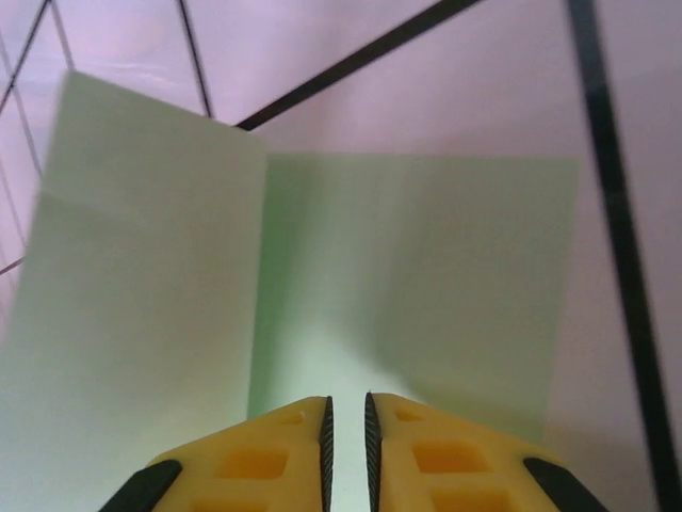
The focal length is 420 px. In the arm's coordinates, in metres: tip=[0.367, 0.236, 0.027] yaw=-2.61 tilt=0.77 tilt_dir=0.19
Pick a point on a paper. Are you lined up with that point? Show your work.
Paper: at (126, 354)
Going straight down, the gripper lands at: (391, 388)
Gap right in the image ≈ -0.034 m
Gap up in the image ≈ 0.017 m
Image right, in the arm's axes = (cos(yaw), sin(yaw)) = (cos(-2.61), sin(-2.61)) = (-0.862, -0.507)
Image up, in the arm's axes = (-sin(yaw), cos(yaw)) = (0.507, -0.862)
Move = gap right × image right + gap up × image up = -0.034 × (-0.862, -0.507) + 0.017 × (0.507, -0.862) = (0.038, 0.003) m
Goal = tip + move = (0.367, 0.236) + (0.038, 0.003) = (0.405, 0.239) m
Distance to move = √(0.038² + 0.003²) = 0.038 m
Lined up (within 0.02 m)? 0.038 ≥ 0.02, so no
